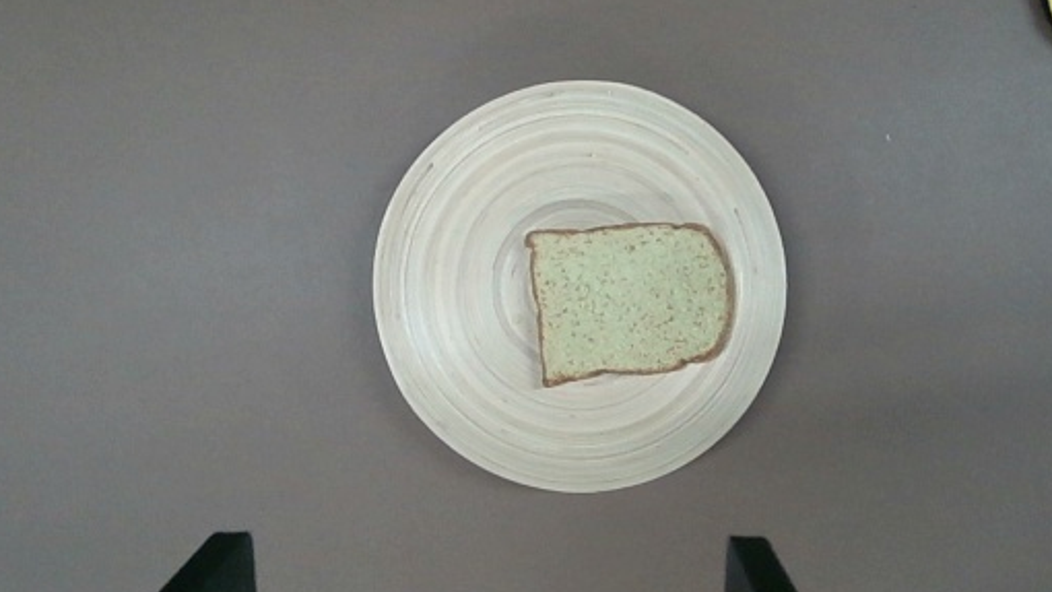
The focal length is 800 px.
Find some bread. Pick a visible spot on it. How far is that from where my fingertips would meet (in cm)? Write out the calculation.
Where the fingertips would meet: pixel (490, 583), depth ≈ 16.4 cm
Bread: pixel (632, 298), depth ≈ 58.4 cm
Forward = object depth − fingertip depth = 58.4 − 16.4 = 42.0 cm
Right of the fingertips ≈ 7.7 cm
Down from the fingertips ≈ -5.0 cm
Total distance = √(forward² + right² + down²) = √(42.0² + 7.7² + (-5.0)²) = 43.0 cm
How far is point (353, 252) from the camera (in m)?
0.630
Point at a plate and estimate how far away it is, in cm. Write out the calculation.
Pixel: (555, 153)
Opposite edges: (374, 287), (784, 287)
Apparent span = 784 − 374 = 410 px
Real span ≈ 29.9 cm
Depth = focal length × real span / apparent span = 800 × 29.9 / 410 = 58.3 cm
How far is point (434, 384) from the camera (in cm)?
59.9
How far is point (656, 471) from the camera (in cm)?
58.8
